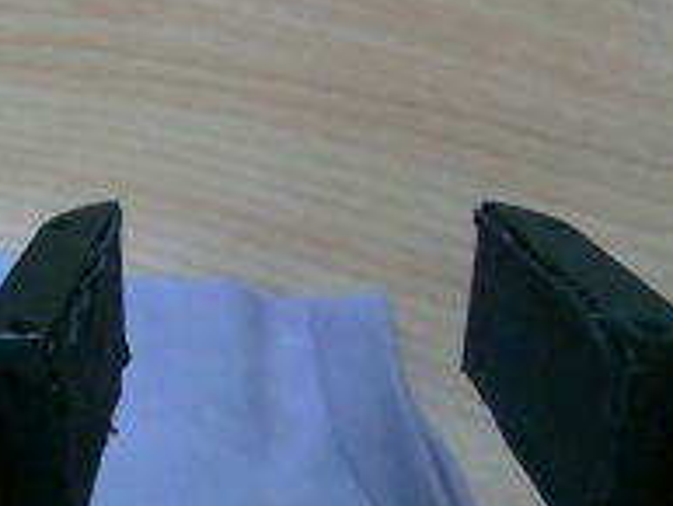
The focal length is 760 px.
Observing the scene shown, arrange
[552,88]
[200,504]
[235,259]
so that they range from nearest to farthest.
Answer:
[200,504]
[235,259]
[552,88]

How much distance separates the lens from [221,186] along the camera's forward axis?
0.624 ft

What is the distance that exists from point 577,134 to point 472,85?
0.097 ft

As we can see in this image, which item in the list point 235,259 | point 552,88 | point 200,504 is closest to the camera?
point 200,504

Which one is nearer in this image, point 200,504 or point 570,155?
point 200,504

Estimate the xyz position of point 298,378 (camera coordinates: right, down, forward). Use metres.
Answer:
(-0.009, 0.026, 0.161)

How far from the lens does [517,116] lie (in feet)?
0.664

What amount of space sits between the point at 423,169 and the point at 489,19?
0.057 meters

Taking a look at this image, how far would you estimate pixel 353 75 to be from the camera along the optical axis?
0.210 meters

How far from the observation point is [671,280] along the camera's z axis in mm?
179

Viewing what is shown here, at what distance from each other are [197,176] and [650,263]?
108 mm

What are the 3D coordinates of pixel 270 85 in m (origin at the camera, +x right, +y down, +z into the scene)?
(-0.019, -0.046, 0.207)

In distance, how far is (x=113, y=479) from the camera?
0.151m

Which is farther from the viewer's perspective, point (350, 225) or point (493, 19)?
point (493, 19)

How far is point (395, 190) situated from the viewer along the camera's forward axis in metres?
0.190

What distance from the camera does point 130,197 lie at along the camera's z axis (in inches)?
7.41

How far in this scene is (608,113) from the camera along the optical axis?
20.3 cm

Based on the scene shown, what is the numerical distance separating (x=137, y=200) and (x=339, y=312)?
0.198ft

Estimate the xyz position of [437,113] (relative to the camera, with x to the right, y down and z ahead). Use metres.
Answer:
(0.026, -0.037, 0.203)

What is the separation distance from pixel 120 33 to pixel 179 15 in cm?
1.9

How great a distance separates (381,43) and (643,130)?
7.1 cm

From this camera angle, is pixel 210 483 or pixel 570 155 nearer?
pixel 210 483

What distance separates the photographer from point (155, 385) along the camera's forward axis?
0.162 meters
